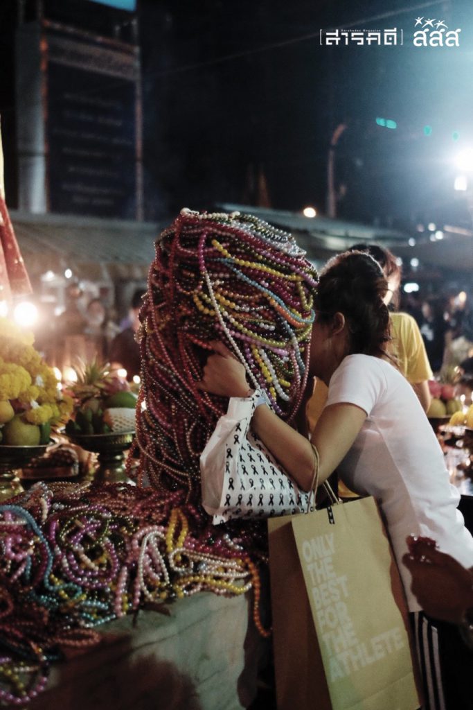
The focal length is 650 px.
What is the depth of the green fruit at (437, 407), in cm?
333.0
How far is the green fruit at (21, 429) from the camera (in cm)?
209.5
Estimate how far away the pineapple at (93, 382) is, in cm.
277.3
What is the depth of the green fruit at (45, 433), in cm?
217.2
